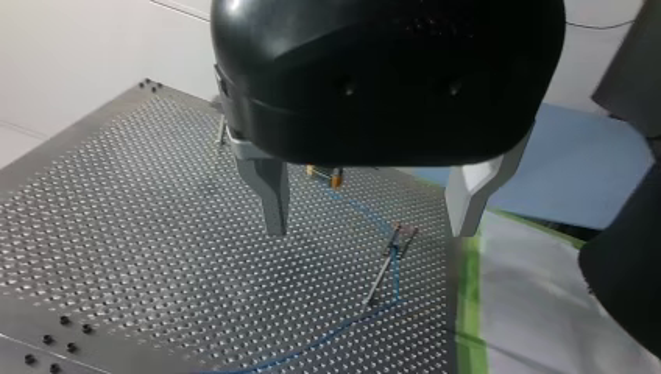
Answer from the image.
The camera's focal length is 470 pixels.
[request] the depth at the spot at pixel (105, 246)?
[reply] About 0.702 metres
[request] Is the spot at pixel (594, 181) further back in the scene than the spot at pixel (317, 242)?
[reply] Yes
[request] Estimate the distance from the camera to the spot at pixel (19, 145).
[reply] About 1.801 metres
